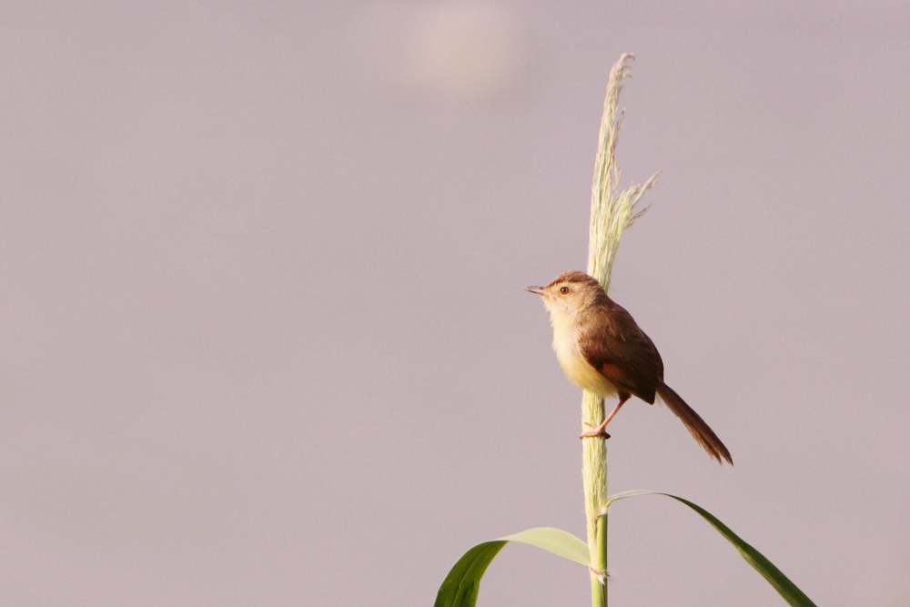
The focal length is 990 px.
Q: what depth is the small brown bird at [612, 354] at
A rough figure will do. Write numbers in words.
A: forty-four centimetres
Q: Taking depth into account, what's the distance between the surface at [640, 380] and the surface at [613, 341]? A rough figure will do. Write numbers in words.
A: two centimetres
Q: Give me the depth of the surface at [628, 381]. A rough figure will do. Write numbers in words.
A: forty-four centimetres
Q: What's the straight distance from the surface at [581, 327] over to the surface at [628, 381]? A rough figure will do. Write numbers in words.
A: three centimetres
